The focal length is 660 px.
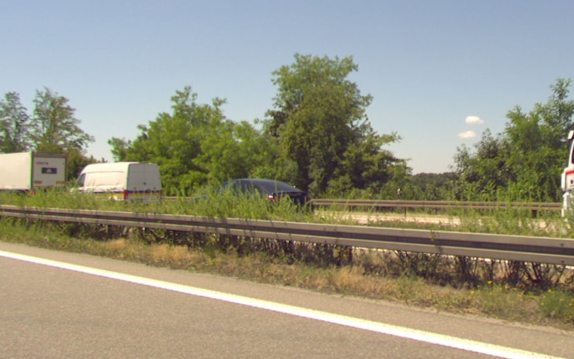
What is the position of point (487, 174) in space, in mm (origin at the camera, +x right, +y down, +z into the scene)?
(10256, -237, 32594)

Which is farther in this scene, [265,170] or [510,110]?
[265,170]

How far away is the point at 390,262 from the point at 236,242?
11.3ft

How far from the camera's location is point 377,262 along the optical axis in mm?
10134

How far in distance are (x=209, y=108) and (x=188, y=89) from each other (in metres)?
2.56

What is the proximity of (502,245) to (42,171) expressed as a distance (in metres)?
46.9

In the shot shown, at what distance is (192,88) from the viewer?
58.3 meters

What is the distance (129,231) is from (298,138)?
2893cm

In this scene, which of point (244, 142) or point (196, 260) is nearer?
point (196, 260)

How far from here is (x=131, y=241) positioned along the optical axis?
46.8ft

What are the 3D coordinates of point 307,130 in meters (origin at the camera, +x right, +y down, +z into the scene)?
(1.43, -3.17, 44.38)

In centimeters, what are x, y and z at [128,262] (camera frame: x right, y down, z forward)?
(-290, 150, 1297)

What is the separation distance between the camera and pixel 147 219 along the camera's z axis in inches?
569

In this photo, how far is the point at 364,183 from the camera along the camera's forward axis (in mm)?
43341

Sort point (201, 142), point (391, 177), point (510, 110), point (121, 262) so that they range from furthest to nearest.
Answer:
1. point (201, 142)
2. point (391, 177)
3. point (510, 110)
4. point (121, 262)

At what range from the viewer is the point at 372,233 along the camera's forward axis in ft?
31.1

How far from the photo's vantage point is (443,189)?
123 feet

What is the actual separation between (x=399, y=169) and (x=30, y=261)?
29412 millimetres

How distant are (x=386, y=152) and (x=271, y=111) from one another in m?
13.7

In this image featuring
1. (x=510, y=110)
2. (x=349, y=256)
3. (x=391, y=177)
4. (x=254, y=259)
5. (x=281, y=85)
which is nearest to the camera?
(x=349, y=256)

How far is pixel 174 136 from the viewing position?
2245 inches

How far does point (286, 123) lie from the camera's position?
52.8 m
